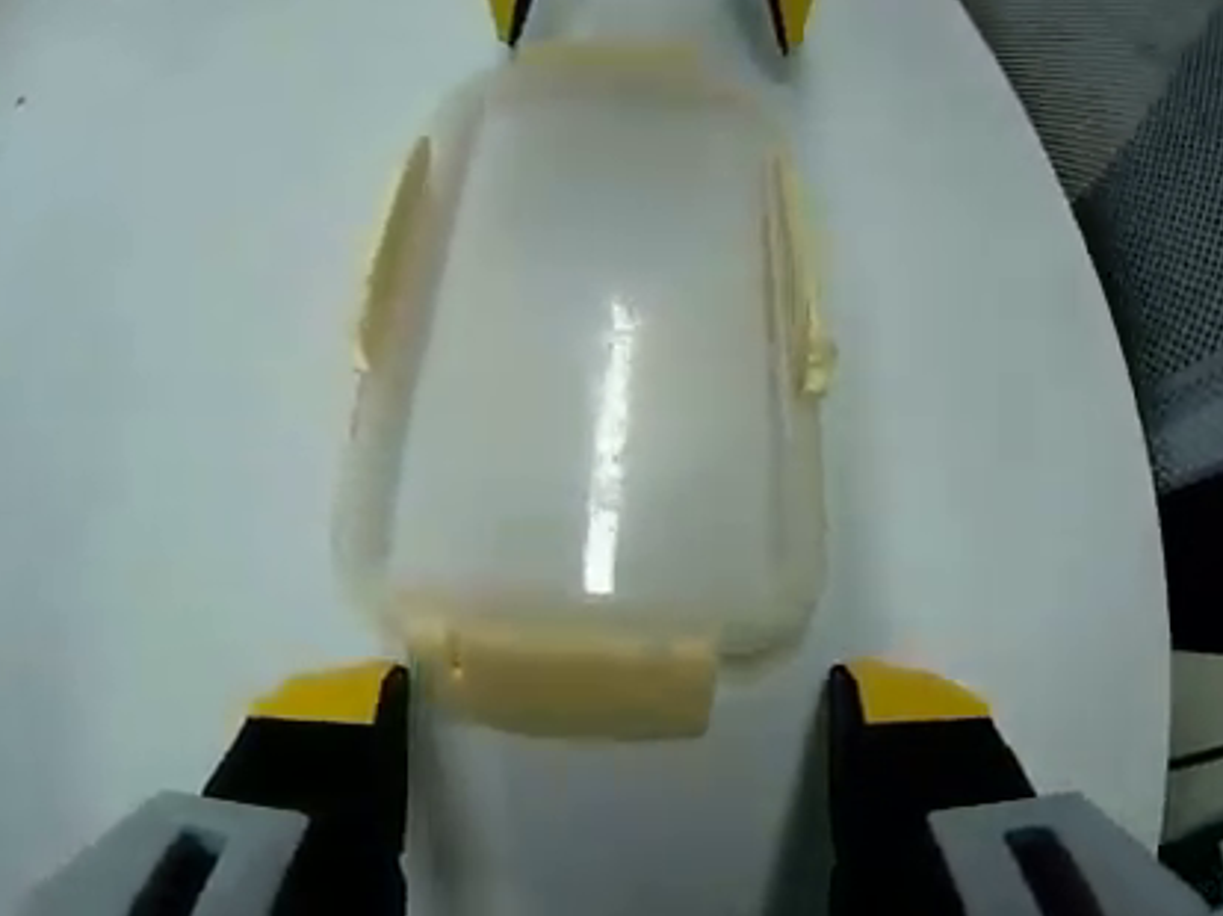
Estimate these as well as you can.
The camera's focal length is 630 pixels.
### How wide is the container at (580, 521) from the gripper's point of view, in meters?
0.118m

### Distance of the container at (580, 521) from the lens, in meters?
0.141m

